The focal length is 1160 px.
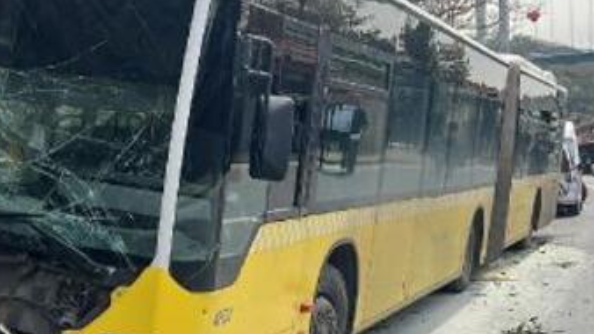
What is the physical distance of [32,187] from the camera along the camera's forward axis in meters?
5.60

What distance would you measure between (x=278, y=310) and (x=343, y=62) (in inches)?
72.5

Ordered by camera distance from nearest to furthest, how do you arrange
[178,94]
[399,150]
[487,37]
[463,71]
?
1. [178,94]
2. [399,150]
3. [463,71]
4. [487,37]

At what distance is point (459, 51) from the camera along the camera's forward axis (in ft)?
38.5

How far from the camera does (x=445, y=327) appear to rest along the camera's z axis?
10.9 metres

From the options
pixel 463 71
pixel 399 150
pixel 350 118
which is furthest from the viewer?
pixel 463 71

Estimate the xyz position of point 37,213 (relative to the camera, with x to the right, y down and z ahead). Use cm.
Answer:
(-125, 23, 555)

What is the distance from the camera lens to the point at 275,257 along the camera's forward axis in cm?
650

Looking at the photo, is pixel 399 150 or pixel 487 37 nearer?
pixel 399 150

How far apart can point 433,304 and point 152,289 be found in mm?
7248

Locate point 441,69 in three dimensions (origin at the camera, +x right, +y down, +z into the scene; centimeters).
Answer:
(131, -89, 1082)

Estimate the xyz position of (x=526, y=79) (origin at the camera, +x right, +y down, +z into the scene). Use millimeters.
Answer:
(3271, -1246, 17205)

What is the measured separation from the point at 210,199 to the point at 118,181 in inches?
17.7

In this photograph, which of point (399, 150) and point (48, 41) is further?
point (399, 150)

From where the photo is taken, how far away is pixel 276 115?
5.65m

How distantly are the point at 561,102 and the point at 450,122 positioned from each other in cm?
1128

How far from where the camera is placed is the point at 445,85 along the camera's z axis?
434 inches

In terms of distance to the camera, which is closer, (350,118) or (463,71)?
(350,118)

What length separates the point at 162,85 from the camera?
5512 mm

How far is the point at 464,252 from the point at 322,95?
19.8 feet

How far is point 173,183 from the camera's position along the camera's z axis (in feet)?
17.7

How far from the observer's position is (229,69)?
5517 millimetres

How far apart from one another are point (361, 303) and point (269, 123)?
10.5 ft
